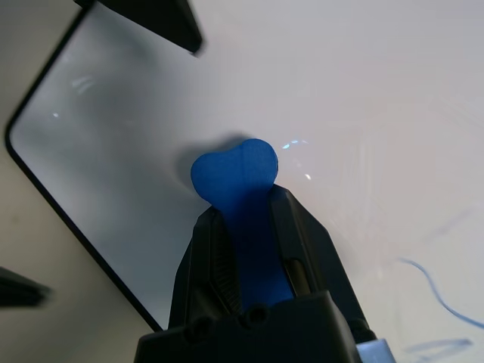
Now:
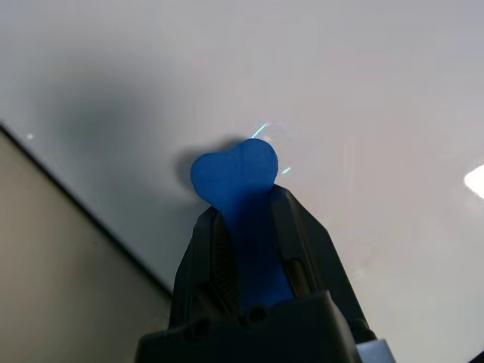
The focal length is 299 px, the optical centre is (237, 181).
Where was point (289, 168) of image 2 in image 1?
hidden
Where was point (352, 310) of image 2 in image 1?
on the gripper
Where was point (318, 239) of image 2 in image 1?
on the gripper
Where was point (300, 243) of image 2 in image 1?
on the gripper
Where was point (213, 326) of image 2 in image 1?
on the gripper
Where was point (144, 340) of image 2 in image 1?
on the gripper
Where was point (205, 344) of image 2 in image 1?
on the gripper
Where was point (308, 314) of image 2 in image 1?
on the gripper
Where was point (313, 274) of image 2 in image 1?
on the gripper
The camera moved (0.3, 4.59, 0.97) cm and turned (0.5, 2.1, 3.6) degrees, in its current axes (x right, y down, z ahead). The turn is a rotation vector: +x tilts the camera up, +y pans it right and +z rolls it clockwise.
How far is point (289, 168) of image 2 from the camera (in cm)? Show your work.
Same point in image 1: hidden, so can't triangulate
Depth ≈ 15.4 cm
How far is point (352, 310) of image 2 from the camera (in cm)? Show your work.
Same point in image 1: it moves with the camera, so can't triangulate
Depth ≈ 7.2 cm
